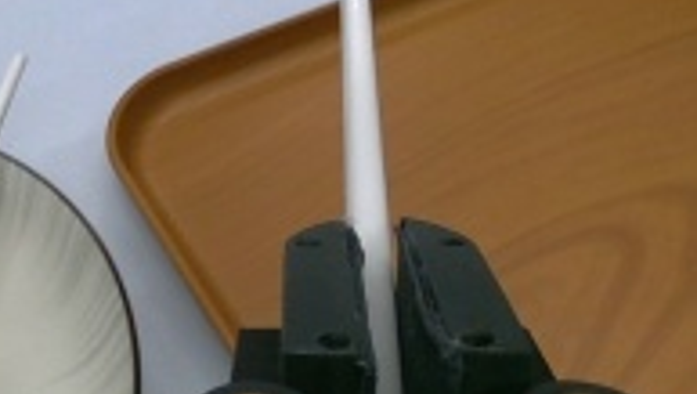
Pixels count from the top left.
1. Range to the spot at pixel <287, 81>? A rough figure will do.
about 266 millimetres
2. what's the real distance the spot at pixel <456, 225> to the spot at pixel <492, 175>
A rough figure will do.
about 24 millimetres
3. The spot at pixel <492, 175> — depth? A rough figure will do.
about 246 millimetres
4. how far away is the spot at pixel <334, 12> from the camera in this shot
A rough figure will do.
about 279 millimetres
